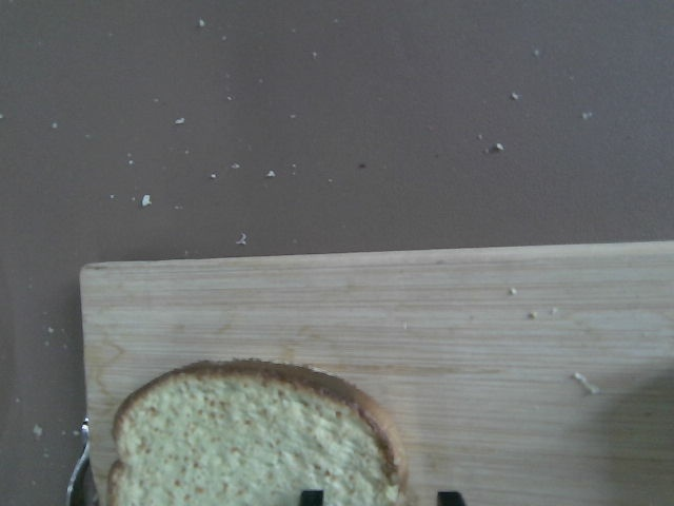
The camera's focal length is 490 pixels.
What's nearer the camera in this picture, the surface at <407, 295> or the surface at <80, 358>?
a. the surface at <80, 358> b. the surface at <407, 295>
b. the surface at <407, 295>
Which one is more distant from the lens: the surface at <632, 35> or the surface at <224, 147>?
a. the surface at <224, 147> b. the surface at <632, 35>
a. the surface at <224, 147>
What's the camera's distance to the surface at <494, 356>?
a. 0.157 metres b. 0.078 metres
a. 0.157 metres
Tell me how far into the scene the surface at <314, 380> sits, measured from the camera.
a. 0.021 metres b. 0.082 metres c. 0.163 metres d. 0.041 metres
c. 0.163 metres
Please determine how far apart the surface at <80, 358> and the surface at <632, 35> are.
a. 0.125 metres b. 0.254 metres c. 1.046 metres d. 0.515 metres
b. 0.254 metres
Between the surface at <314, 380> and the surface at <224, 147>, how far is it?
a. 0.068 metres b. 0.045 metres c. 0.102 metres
c. 0.102 metres
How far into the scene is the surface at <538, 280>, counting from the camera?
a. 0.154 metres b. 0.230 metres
a. 0.154 metres
